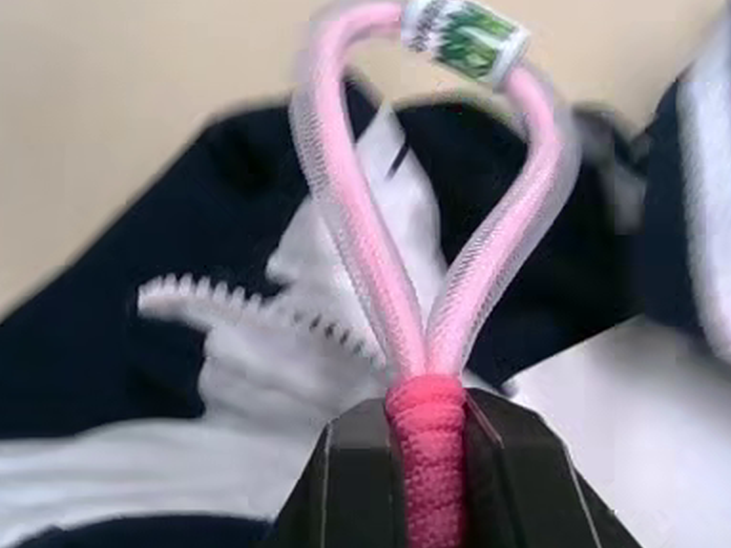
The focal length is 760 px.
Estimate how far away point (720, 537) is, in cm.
13.0
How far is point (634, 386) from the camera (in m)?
0.147
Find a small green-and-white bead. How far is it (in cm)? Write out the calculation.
Position in the image: (466, 33)
Edge pixels: (406, 6), (518, 64)
Size in pixels = sqrt((518 - 406)^2 + (64 - 6)^2) = 126 px
Physical size ≈ 1.9 cm
Depth = focal length * physical size / size in pixels = 760 * 1.9 / 126 = 11.5 cm
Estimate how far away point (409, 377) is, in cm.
8.8
